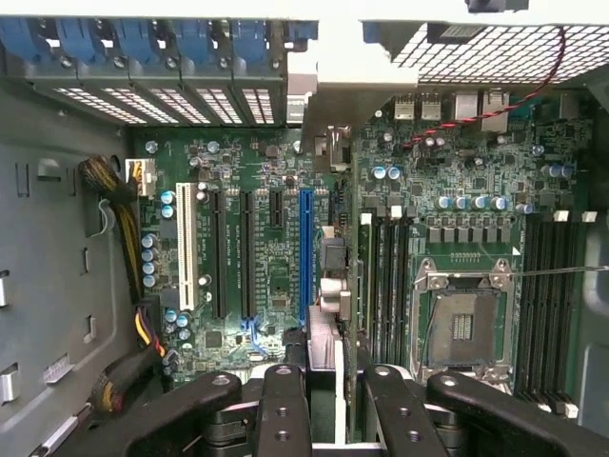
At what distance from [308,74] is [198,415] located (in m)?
0.129

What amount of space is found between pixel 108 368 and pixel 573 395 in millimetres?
326

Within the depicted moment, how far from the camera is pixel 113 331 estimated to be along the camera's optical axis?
0.776 feet

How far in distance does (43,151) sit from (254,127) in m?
0.126

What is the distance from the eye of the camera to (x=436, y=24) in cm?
12.3

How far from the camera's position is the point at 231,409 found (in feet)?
0.312

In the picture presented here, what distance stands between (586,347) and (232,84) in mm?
307

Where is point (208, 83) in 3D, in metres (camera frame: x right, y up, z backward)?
(-0.039, 0.062, -0.155)

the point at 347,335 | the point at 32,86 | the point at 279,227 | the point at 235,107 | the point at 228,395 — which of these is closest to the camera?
the point at 228,395

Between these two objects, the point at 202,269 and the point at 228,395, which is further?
the point at 202,269

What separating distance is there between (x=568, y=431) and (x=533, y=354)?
235 mm

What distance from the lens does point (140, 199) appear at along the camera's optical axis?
0.257m

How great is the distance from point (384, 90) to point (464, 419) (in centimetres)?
8.5

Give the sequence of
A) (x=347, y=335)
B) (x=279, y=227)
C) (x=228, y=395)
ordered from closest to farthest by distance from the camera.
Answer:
(x=228, y=395), (x=347, y=335), (x=279, y=227)

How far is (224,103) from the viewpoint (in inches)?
7.42

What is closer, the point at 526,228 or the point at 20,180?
the point at 20,180

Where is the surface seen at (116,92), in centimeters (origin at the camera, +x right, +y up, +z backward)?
(-8.4, 6.3, -16.7)

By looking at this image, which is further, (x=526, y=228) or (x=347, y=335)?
(x=526, y=228)

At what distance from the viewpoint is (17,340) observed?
0.153 meters

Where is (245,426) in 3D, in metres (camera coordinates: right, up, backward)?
(-0.015, -0.050, -0.097)

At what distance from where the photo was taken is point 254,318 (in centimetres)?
26.8

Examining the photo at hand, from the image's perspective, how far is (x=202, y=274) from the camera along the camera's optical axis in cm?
26.3

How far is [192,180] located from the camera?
0.848ft
